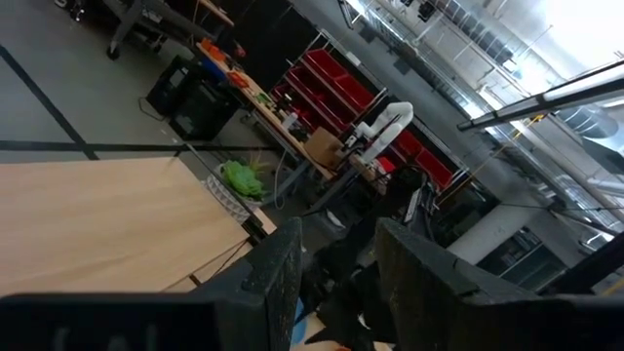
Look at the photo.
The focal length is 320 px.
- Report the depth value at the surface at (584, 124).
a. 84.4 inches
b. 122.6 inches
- b
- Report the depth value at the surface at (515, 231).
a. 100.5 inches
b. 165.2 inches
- b
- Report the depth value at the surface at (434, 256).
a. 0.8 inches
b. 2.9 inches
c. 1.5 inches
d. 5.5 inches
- b
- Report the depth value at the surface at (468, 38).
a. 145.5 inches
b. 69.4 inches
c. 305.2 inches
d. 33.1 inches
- a
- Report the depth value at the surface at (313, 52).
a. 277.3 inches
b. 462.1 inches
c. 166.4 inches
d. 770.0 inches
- c
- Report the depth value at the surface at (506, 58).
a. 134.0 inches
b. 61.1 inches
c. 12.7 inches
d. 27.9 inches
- a
